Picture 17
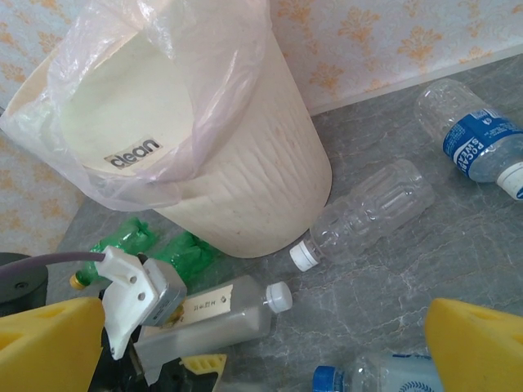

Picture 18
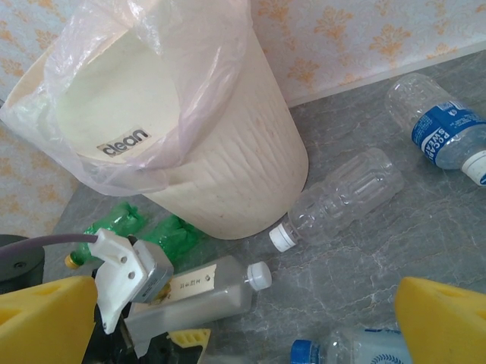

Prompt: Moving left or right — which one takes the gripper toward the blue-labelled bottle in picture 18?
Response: right

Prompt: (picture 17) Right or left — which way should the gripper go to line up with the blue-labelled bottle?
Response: right

